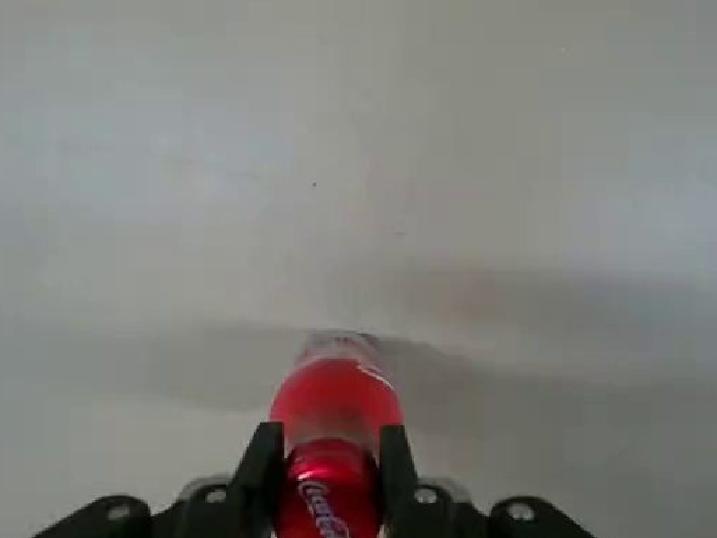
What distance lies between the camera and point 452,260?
12.29 inches

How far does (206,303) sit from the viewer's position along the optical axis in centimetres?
31.4

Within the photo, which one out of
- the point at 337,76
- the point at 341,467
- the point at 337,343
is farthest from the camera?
the point at 337,76

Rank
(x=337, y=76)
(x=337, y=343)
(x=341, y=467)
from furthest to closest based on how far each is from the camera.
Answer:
(x=337, y=76) → (x=337, y=343) → (x=341, y=467)

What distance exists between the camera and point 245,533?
0.11 meters

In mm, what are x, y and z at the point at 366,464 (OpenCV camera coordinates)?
(2, 49, 135)

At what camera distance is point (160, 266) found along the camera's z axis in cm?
31.2

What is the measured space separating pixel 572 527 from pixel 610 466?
261 mm

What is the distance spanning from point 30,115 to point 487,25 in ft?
0.85

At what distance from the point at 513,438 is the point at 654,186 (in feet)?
0.55

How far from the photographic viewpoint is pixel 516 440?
12.63 inches

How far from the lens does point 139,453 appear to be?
32.2cm

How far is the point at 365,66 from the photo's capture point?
30.3 cm

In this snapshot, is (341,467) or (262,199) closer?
(341,467)

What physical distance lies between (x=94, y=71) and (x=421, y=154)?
188 millimetres

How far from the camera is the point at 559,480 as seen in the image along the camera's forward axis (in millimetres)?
323

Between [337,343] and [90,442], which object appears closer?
[337,343]

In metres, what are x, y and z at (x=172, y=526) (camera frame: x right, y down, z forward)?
(-0.036, 0.050, 0.105)

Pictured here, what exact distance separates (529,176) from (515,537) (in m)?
0.24

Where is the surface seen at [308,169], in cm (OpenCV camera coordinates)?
(-2.8, -5.6, 30.8)

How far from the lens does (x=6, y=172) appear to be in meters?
0.31

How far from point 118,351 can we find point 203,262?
7.4cm

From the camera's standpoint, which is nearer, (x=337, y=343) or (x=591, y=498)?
(x=337, y=343)
